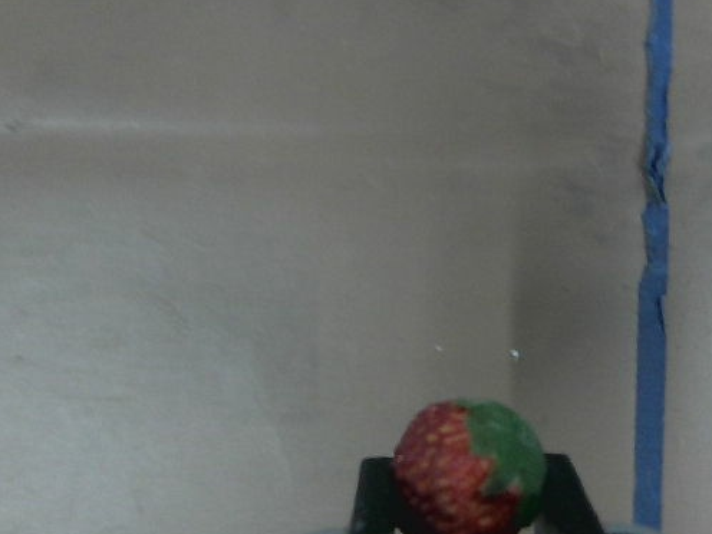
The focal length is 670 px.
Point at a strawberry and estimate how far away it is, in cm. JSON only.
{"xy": [467, 458], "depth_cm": 13.6}
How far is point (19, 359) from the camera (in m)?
0.222
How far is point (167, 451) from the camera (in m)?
0.225
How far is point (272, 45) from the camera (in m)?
0.221
